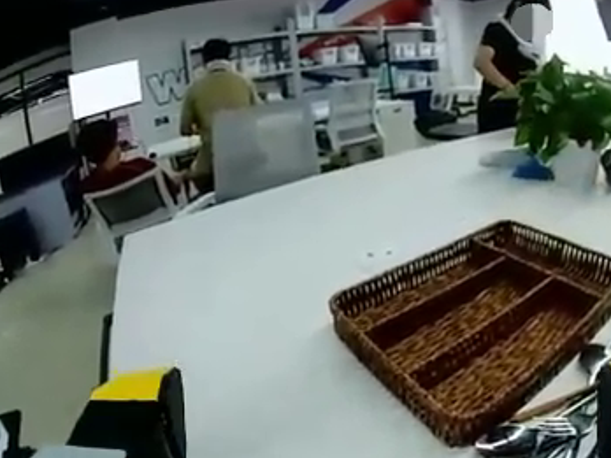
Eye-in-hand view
Tell which is farther away: the tray seen at (480, 311) or the white table seen at (273, 311). The white table.
the depth at the surface at (464, 372)? Around 0.36 metres.
Camera-to-surface at (408, 13) range? Around 5.82 metres.
Camera-to-surface at (494, 162) range? Around 1.04 metres.
